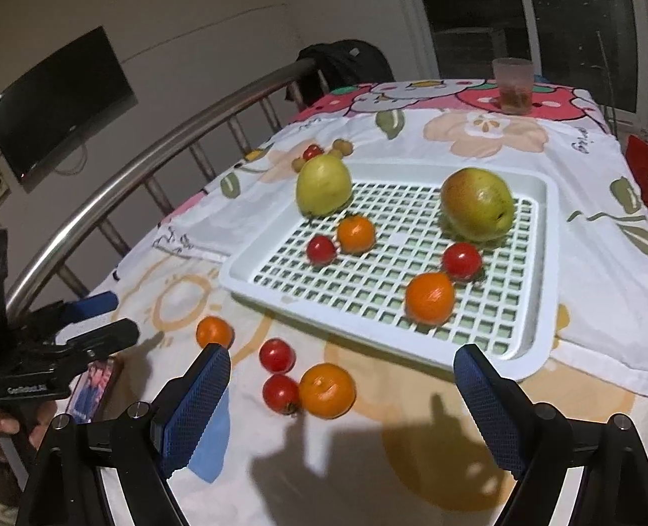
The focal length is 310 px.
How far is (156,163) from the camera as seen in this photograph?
0.59m

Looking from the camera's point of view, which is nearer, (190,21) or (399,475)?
(399,475)

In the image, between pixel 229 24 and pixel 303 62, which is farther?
pixel 229 24

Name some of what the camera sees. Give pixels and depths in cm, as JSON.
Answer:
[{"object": "tangerine", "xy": [215, 331], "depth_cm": 27.7}, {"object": "yellow-green apple", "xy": [324, 185], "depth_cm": 34.0}, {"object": "phone", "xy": [93, 386], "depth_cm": 28.7}, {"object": "white slotted tray", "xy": [544, 269], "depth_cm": 19.1}, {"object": "reddish pear", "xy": [477, 211], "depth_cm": 22.9}, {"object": "plastic cup", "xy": [513, 85], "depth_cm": 43.0}]

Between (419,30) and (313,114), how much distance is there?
1551mm

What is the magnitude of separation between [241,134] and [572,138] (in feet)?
2.48

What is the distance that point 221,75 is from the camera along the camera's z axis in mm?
1616

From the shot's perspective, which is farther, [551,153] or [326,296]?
[551,153]

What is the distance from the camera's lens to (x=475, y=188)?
229mm

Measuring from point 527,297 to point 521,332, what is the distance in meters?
0.03

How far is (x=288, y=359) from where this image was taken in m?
0.24

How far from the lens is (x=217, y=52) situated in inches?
60.52

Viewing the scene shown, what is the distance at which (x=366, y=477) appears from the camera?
6.60 inches

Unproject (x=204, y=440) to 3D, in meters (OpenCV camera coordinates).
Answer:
(-0.105, 0.152, 0.219)

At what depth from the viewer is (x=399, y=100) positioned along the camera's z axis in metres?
0.68

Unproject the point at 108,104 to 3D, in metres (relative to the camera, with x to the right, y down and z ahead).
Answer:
(-1.088, -0.783, 1.101)

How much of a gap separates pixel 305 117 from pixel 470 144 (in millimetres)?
506

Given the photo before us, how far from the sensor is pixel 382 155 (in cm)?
47.6
